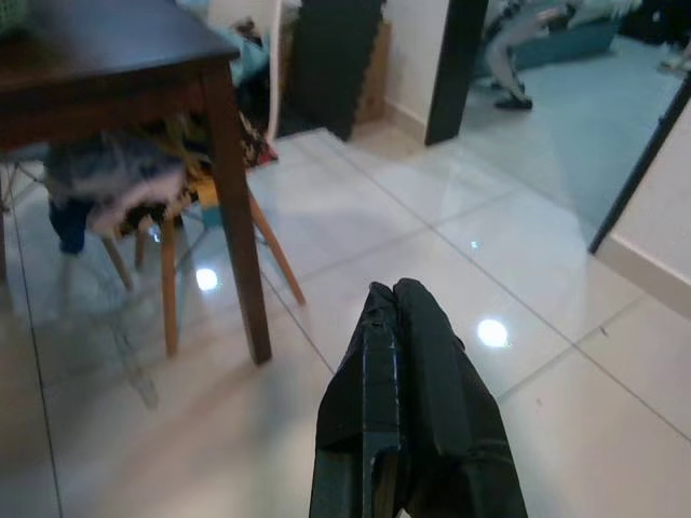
Q1. Estimate depth: the spot at x=598, y=492. No need to be exact. Spell it out.
A1. thirty-four inches

Q2. The spot at x=608, y=393 is how far from the camera? No need to be exact. Spell it out.
A2. forty inches

Q3. closest to cam between the spot at x=668, y=399 and the spot at x=118, y=185?
A3. the spot at x=118, y=185

Q4. Please report the distance between the lens and the spot at x=204, y=378. No need to be exact. Spell it out.
A4. thirty-eight inches

Q5. Is the separation between the spot at x=106, y=380 and the camera under 80 inches?
A5. yes

